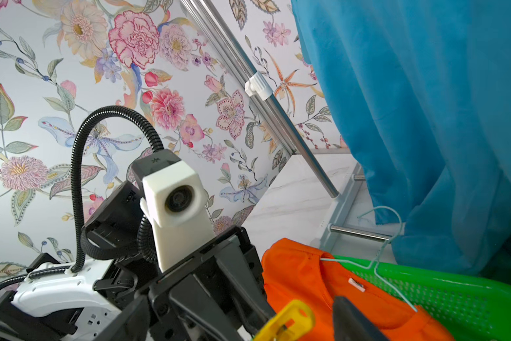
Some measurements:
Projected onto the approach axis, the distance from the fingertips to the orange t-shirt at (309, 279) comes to 24.0 centimeters.
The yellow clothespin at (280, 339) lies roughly 3.1 centimeters from the fingertips.
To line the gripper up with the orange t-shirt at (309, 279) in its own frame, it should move 13.1 centimeters to the right and 25.1 centimeters down.
